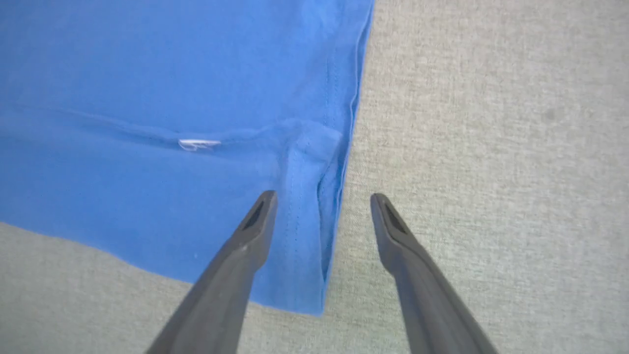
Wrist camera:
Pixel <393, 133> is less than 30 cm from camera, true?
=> Yes
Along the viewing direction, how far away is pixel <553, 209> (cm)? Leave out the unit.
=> 12.4
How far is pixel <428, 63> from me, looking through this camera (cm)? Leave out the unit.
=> 14.1
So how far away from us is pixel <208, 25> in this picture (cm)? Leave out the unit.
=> 16.3
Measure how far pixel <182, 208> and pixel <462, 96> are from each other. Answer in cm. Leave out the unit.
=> 17.9
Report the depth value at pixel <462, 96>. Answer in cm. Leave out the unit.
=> 13.6
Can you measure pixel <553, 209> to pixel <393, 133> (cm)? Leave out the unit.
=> 9.2
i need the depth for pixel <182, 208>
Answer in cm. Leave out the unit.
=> 15.0
